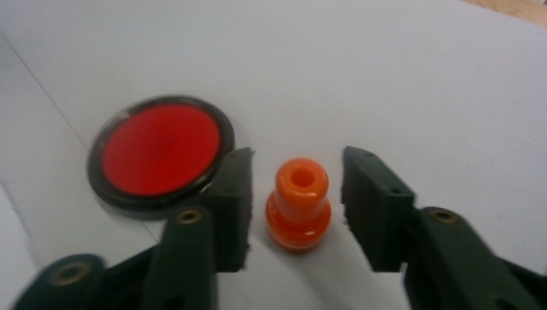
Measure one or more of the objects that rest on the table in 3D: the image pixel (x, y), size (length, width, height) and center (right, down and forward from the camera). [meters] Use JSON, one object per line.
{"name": "orange plastic peg", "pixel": [298, 212], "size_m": [0.023, 0.022, 0.034], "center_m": [0.009, 0.022, 0.105]}

